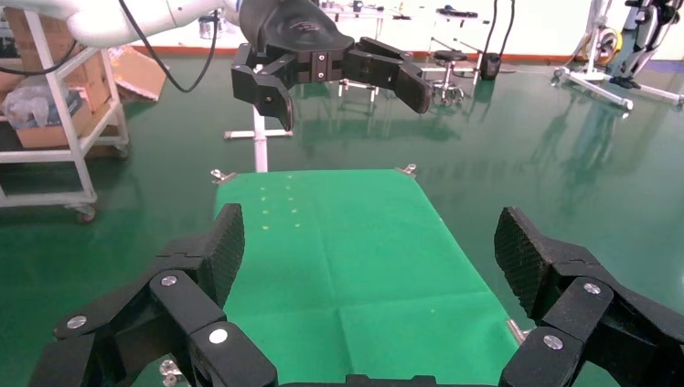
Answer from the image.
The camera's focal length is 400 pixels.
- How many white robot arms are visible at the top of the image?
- There is one white robot arm visible at the top of the image.
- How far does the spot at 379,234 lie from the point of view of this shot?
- 1047 mm, roughly.
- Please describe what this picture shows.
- The picture shows a green cloth-covered surface viewed between the black fingers of a gripper, with another black gripper on a white robot arm beyond it and a room with a glossy green floor in the background.
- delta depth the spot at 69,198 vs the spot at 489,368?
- The spot at 69,198 sits 872 mm further back.
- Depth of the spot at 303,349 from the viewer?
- The spot at 303,349 sits about 761 mm away.
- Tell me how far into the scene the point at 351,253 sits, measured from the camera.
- Around 992 mm.
